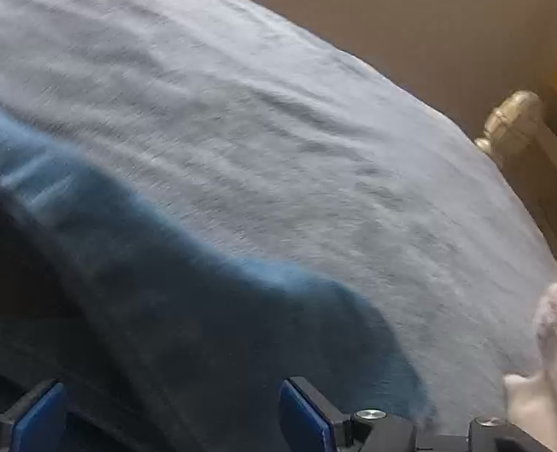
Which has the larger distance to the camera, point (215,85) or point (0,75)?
point (215,85)
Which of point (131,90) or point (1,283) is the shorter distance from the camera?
point (1,283)
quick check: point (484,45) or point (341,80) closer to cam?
point (341,80)
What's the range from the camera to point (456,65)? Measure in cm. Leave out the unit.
149.6
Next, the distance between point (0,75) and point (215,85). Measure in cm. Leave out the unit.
19.9
